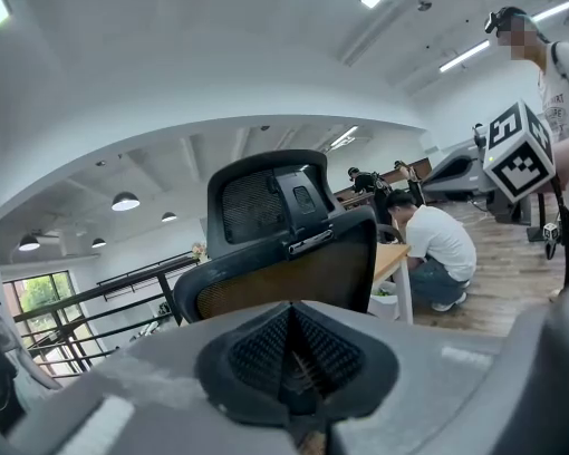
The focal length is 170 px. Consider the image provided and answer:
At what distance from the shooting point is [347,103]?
2055 mm

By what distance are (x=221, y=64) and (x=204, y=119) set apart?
2.461ft

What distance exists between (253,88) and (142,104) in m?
1.144

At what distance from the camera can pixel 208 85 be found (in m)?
1.268

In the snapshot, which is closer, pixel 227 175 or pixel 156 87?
pixel 227 175

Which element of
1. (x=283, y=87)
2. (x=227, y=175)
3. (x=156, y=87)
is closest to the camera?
(x=227, y=175)

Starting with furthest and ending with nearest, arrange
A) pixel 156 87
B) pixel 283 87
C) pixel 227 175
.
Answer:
1. pixel 283 87
2. pixel 156 87
3. pixel 227 175

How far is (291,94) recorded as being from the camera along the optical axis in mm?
1660

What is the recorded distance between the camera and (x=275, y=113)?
158.5cm

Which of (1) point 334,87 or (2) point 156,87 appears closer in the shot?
(2) point 156,87

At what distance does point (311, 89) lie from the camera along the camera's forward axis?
1777 mm

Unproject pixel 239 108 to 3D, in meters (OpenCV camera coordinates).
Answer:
(-0.457, -1.188, 1.426)

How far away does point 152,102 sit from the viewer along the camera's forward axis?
1075 mm

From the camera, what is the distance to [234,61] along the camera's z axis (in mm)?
1324

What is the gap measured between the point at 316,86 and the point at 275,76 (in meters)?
0.609

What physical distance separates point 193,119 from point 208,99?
272 mm

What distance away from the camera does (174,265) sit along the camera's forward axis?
124.7cm

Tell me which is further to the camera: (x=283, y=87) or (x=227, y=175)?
(x=283, y=87)

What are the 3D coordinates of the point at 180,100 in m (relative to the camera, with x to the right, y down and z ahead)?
(-0.989, -1.177, 1.184)

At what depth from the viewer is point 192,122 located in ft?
4.091

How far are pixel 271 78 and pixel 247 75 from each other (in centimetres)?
29.7

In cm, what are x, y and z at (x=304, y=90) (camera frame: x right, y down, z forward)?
(24.8, -171.5, 172.9)

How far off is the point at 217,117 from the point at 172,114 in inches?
16.59
